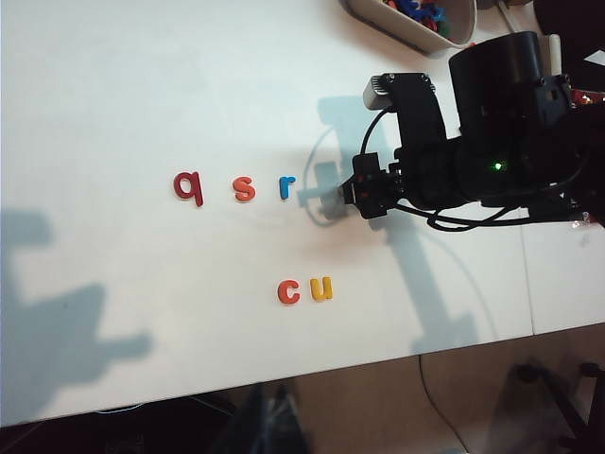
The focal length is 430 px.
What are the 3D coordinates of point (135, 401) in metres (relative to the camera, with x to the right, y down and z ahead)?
(-0.143, 0.142, 0.353)

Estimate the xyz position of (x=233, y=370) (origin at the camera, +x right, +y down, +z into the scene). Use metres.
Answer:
(-0.070, 0.130, 0.394)

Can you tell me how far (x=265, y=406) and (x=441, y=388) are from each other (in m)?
0.621

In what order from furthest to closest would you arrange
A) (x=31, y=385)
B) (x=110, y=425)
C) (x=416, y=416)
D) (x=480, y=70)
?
(x=416, y=416), (x=110, y=425), (x=31, y=385), (x=480, y=70)

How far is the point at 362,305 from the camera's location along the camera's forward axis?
47.1 centimetres

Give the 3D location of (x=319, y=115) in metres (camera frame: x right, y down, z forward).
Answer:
(0.010, -0.126, 0.481)

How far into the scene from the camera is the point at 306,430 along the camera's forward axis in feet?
3.903

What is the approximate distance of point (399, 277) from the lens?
1.643ft

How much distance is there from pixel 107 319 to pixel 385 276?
0.288 m

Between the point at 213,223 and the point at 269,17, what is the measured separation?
23.7cm

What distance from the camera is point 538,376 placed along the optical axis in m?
1.641

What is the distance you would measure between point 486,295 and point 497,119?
0.328m

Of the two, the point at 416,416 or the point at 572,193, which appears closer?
the point at 572,193

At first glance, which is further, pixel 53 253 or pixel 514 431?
pixel 514 431

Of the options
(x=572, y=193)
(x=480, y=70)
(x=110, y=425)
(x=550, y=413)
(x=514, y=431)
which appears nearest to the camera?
(x=572, y=193)

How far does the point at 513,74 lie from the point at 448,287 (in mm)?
305

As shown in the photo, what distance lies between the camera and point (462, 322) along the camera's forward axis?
1.763ft

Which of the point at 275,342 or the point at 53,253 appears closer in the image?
the point at 53,253

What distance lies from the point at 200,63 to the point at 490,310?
0.457 m

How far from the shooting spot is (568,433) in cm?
168.7

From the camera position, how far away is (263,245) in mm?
425

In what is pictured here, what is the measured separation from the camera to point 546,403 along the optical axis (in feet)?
5.412

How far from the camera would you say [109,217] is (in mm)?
363
